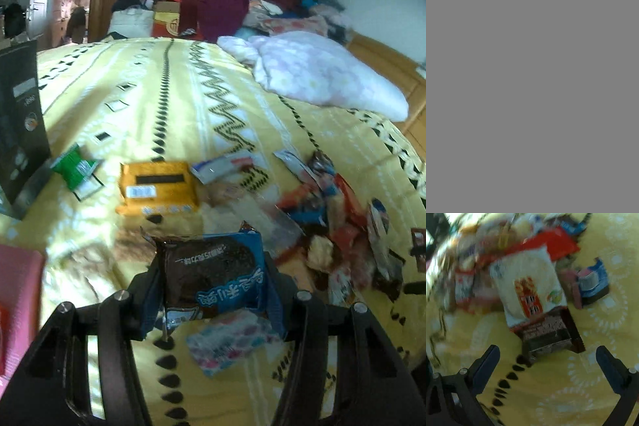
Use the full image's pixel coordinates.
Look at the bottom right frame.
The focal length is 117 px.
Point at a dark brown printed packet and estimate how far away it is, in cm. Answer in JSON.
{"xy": [548, 335], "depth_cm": 14.3}
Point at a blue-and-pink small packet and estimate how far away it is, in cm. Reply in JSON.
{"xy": [590, 281], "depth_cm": 14.4}
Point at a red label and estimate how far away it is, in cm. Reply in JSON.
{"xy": [529, 287], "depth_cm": 13.6}
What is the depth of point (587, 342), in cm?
15.5
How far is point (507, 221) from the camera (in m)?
0.232
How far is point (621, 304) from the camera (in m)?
0.164
